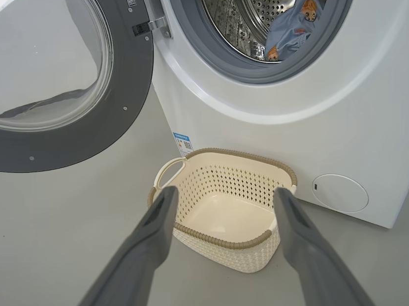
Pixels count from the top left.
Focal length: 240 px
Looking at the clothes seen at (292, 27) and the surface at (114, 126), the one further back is the surface at (114, 126).
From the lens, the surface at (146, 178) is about 76.4 centimetres away.
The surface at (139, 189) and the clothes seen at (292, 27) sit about 57.5 centimetres from each other.
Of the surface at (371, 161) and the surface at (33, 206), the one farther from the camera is the surface at (33, 206).
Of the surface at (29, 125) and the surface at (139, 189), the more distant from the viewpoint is the surface at (139, 189).
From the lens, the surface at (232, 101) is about 50.0 centimetres away.
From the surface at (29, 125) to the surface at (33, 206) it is 52.2 centimetres.
